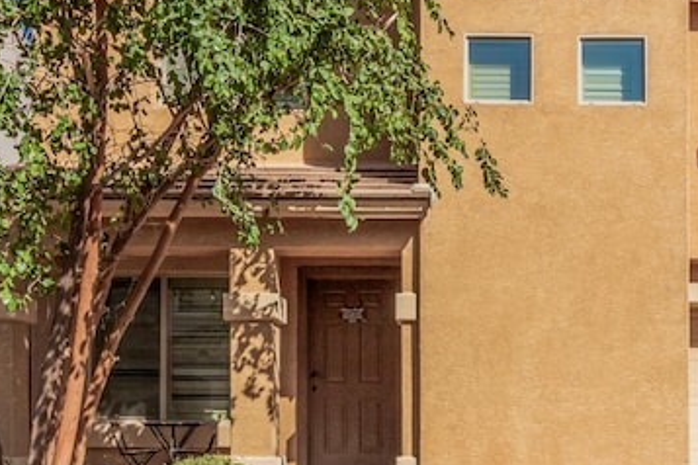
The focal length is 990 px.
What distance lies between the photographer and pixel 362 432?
11707mm

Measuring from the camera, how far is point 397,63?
7348 millimetres

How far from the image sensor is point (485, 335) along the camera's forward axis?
10006mm

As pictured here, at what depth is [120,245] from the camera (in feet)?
26.1

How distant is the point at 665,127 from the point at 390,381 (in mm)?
4327

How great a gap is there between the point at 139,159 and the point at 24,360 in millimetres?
3619

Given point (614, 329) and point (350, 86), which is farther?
point (614, 329)

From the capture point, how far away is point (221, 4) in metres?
6.36

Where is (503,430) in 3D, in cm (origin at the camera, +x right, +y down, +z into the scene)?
(154, 197, 993)

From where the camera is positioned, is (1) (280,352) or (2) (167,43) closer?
(2) (167,43)

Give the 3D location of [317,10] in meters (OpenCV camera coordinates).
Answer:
(-0.22, -1.53, 6.81)

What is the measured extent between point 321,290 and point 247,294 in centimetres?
161

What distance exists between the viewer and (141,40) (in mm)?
7086

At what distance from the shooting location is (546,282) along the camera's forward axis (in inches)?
392

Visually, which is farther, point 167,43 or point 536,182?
point 536,182

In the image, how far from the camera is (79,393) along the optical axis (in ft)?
25.8

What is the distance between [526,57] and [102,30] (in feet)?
14.9

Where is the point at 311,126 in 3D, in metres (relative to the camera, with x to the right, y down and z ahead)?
(-0.25, -0.72, 6.72)

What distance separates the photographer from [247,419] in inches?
402

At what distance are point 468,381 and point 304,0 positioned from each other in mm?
4621

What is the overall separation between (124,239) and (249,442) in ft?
10.3
